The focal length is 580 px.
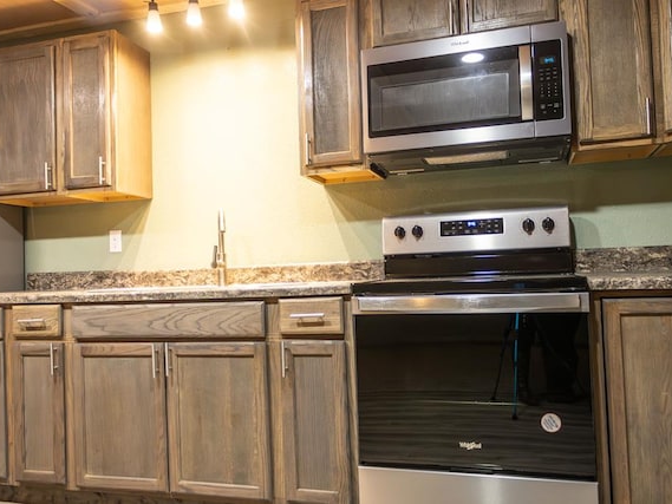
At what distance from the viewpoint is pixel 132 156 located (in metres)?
2.77

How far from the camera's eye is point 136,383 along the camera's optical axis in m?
2.22

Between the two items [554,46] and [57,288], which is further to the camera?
[57,288]

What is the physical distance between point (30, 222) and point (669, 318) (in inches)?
118

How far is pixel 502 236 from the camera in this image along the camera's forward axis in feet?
7.73

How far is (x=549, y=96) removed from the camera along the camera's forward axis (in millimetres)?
2071

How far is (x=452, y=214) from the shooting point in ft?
7.96

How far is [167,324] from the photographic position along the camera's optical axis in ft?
7.16

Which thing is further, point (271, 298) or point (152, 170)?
point (152, 170)

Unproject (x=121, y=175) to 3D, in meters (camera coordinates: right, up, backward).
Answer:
(-1.00, 0.36, -2.69)

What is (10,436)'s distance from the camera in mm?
2364

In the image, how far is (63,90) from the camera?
270 centimetres

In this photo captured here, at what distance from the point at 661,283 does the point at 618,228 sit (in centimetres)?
65

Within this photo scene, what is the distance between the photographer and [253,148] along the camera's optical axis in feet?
9.19

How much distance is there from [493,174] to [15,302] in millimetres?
2065

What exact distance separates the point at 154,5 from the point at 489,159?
1.52 m

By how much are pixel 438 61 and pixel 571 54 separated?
1.55 feet

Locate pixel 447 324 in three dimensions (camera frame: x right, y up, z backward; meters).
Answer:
(0.37, -0.24, -1.92)

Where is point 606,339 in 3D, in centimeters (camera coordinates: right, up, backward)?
(85, -28, -184)

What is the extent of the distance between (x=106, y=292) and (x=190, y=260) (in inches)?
22.9

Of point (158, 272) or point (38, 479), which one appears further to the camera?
point (158, 272)
